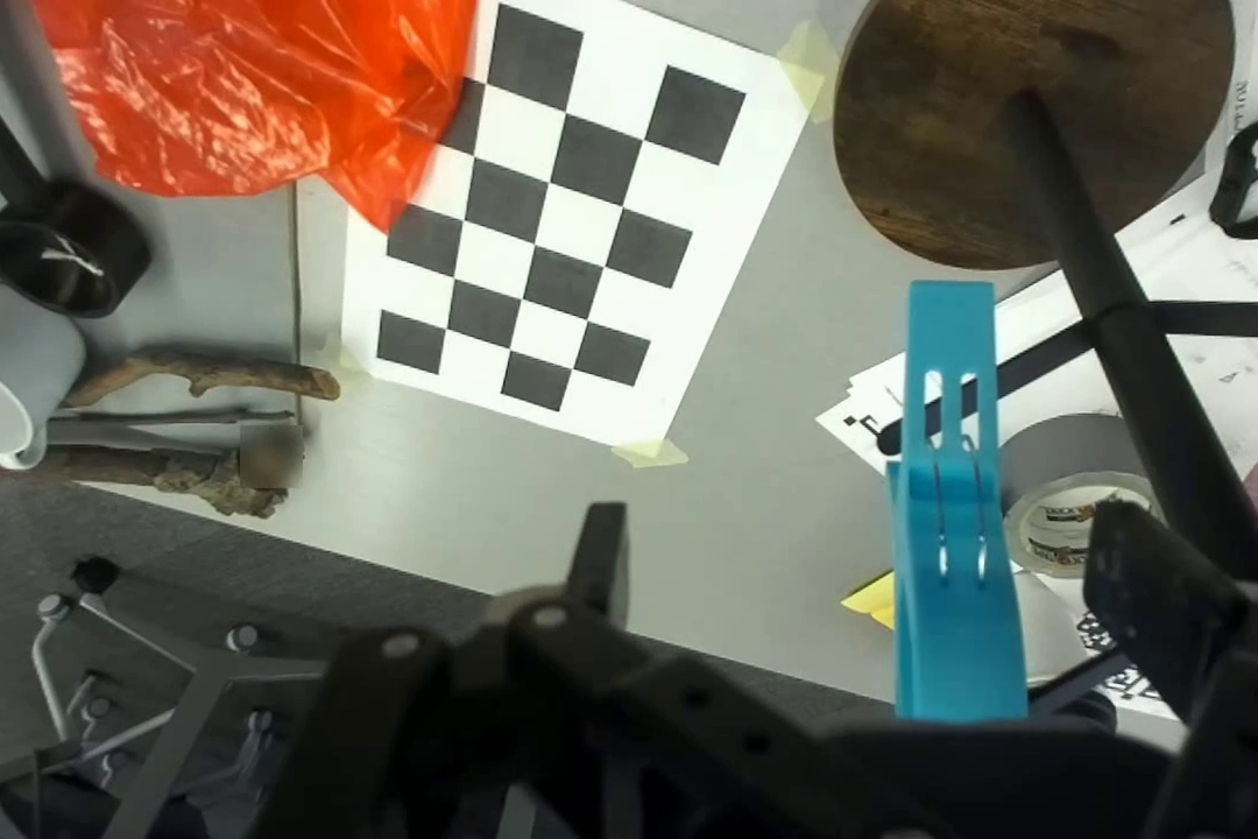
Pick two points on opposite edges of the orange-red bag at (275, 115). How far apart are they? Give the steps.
True size: about 18.9 cm
Endpoints: (77, 115), (451, 115)
Apparent size = 451 - 77 = 374 px
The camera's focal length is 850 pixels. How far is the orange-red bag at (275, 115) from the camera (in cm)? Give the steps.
Distance from the camera = focal length * true size / apparent size = 850 * 18.9 / 374 = 43.0 cm
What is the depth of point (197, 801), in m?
2.63
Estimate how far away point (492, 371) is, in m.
0.55
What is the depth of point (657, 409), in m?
0.56
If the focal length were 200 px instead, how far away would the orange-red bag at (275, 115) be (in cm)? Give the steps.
Distance from the camera = focal length * true size / apparent size = 200 * 18.9 / 374 = 10.1 cm
